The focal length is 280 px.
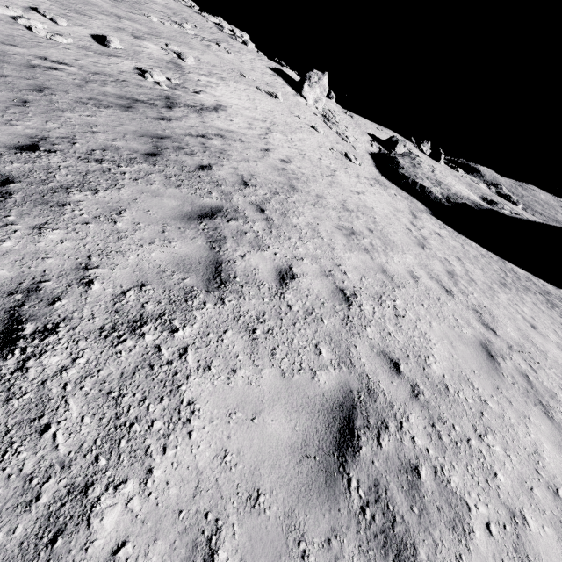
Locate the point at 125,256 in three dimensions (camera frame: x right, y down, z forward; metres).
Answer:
(-1.96, -0.30, 3.53)

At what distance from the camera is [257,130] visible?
1463 cm

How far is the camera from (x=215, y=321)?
3.25 meters

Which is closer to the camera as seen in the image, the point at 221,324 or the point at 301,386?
the point at 301,386

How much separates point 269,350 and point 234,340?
409 mm

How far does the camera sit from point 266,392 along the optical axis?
2.79 metres

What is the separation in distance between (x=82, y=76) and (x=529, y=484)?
15.1m

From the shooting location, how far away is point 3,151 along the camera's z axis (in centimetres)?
441

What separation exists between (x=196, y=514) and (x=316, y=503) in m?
0.92

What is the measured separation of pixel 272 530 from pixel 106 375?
68.7 inches

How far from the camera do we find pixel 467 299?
7.39m

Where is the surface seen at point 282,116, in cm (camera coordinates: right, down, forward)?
(10, -1214, 2072)

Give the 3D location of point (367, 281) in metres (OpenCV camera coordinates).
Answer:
(1.73, 0.01, 5.61)

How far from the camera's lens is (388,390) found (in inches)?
134

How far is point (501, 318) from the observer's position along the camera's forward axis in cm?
731

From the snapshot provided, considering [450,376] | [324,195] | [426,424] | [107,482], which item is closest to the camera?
[107,482]

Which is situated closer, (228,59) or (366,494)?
(366,494)

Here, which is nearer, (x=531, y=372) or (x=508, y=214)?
(x=531, y=372)

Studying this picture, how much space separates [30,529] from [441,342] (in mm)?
5353

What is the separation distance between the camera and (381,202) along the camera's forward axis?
1457 cm

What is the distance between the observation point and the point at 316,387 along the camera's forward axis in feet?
10.0

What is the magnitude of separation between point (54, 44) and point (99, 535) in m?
16.7

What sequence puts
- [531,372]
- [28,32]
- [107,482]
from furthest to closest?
[28,32] → [531,372] → [107,482]
